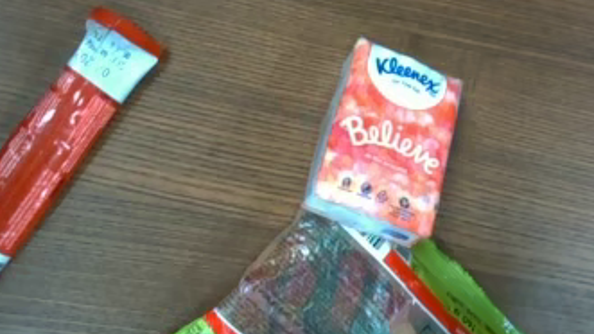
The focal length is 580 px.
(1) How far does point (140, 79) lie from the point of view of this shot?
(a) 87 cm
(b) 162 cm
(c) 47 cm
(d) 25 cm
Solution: d
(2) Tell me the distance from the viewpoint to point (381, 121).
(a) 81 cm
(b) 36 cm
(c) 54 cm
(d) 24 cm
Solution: d
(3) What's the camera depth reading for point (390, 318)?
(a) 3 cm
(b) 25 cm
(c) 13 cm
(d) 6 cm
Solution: b
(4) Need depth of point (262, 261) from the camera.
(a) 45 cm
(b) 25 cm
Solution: b
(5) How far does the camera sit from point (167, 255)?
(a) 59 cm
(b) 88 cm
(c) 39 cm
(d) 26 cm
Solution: d
